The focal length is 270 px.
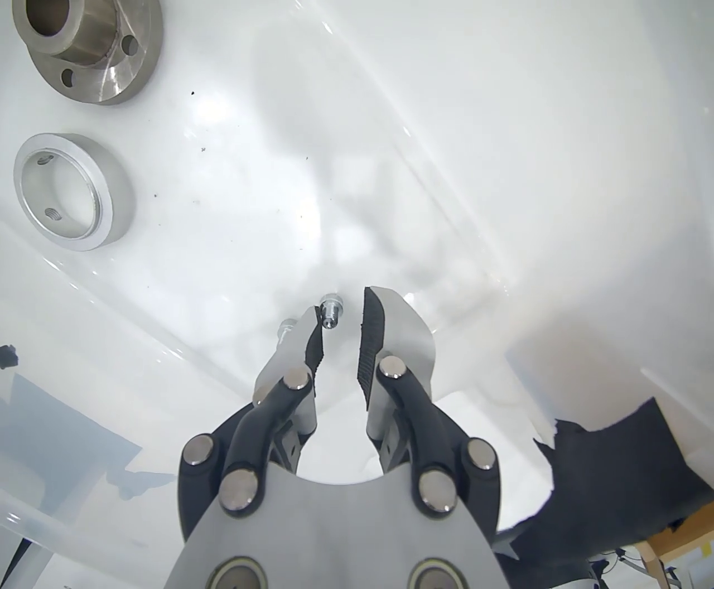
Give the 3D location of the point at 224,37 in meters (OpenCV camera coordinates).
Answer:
(-0.049, -0.105, 0.101)

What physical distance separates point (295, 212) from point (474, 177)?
89 millimetres

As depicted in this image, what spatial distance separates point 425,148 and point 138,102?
12.8 centimetres

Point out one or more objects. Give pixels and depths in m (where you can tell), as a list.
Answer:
- flanged steel hub (90, 48): 0.086 m
- small bolt (329, 311)
- aluminium ring (71, 191)

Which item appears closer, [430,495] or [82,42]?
[430,495]

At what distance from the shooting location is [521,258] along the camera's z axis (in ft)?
0.464

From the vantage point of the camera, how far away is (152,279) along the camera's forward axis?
14.9 centimetres

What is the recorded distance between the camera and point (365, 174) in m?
0.123

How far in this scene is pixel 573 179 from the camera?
0.405 feet

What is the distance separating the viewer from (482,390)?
18.4 centimetres

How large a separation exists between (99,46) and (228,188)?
2.68 inches

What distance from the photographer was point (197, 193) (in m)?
0.129

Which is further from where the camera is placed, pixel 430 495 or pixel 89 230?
pixel 89 230

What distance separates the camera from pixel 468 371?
0.580 feet

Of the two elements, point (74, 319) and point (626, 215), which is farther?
point (74, 319)

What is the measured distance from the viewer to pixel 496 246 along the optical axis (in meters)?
0.138

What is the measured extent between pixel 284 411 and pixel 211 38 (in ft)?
0.476

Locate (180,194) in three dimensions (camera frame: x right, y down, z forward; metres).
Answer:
(-0.081, -0.049, 0.129)
